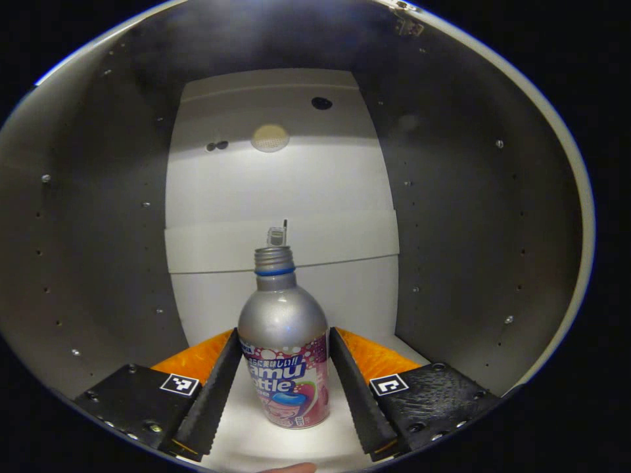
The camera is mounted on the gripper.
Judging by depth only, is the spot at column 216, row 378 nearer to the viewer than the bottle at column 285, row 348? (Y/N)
Y
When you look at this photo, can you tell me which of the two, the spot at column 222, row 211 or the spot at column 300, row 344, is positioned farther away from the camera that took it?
That would be the spot at column 222, row 211.
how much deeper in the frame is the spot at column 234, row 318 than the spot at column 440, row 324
The spot at column 234, row 318 sits 0.059 metres further back.
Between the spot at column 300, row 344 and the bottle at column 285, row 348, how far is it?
Estimated: 0.009 metres.
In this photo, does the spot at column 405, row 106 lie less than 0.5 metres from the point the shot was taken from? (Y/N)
Y
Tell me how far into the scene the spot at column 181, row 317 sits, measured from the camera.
Looks like 0.240 metres.
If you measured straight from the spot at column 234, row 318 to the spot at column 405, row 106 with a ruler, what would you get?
Roughly 0.395 metres in a straight line.
